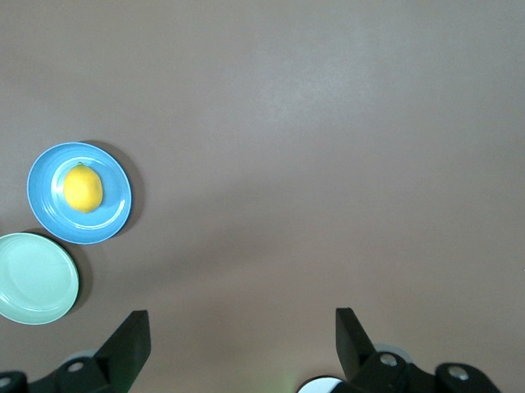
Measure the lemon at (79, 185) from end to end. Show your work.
Actual size ≈ 7.8 cm
Edges: (69, 171), (96, 207)
Apparent size = √((96 - 69)² + (207 - 171)²) = 45 px
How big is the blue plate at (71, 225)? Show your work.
Actual size ≈ 19.4 cm
Edges: (27, 193), (130, 193)
Apparent size = 130 - 27 = 103 px
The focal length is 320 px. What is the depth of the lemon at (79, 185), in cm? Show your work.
Depth = focal length × actual size / apparent size = 320 × 7.8 / 45 = 55.5 cm
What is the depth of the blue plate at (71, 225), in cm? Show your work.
Depth = focal length × actual size / apparent size = 320 × 19.4 / 103 = 60.3 cm
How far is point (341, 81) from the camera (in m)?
0.578
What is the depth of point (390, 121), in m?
0.591
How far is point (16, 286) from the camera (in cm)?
65.0
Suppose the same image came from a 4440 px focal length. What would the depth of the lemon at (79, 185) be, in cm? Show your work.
Depth = focal length × actual size / apparent size = 4440 × 7.8 / 45 = 769.6 cm
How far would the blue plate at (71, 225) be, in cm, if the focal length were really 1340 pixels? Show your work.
Depth = focal length × actual size / apparent size = 1340 × 19.4 / 103 = 252.4 cm
